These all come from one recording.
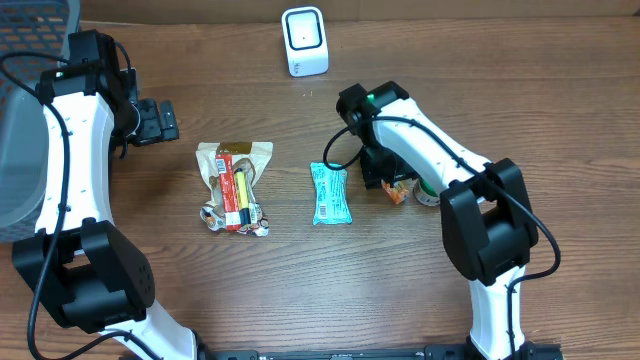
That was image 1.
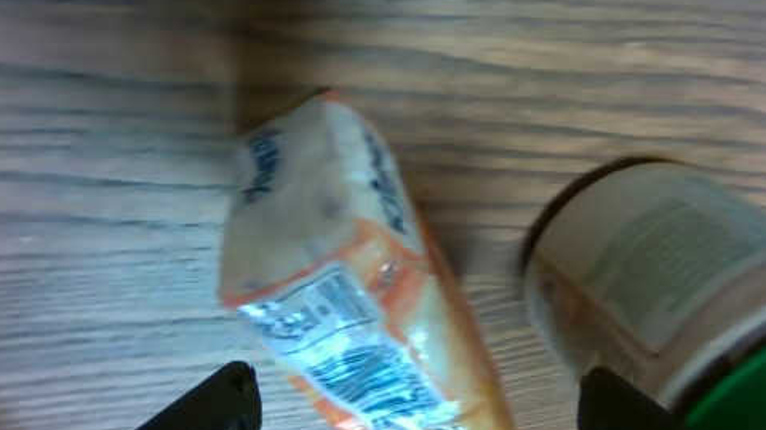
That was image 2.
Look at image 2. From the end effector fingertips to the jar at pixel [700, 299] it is 5.7 cm.
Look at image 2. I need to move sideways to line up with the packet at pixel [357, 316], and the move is 1.0 cm left.
